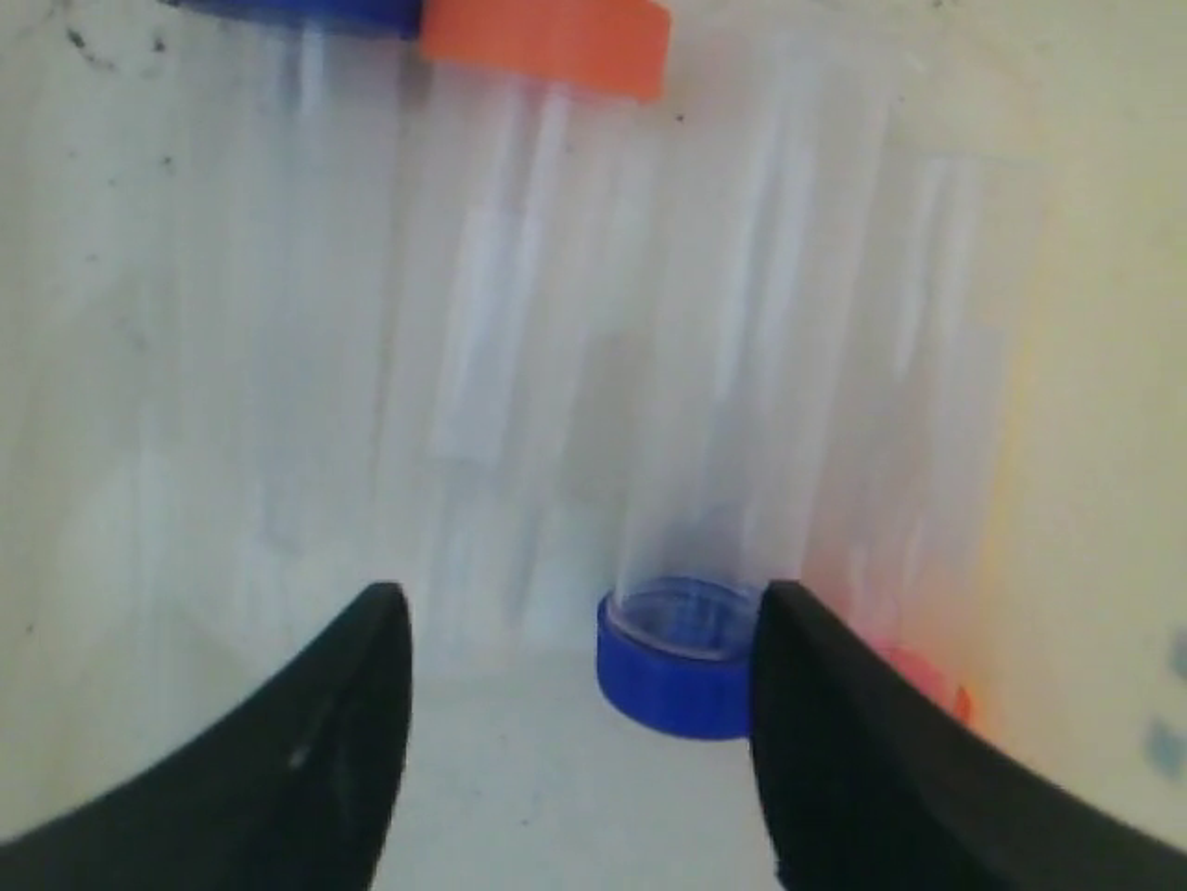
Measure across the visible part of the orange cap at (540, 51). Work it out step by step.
Actual size ≈ 3.5 cm
Edge pixels: (421, 51), (666, 51)
Apparent size = 666 - 421 = 245 px
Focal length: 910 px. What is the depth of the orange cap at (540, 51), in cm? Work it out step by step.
Distance = focal length * actual size / apparent size = 910 * 3.5 / 245 = 13.0 cm
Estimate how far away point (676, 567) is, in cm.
16.7
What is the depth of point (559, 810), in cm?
18.0
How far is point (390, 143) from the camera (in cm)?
14.6
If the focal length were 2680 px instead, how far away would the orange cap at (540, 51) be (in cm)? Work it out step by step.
Distance = focal length * actual size / apparent size = 2680 * 3.5 / 245 = 38.3 cm
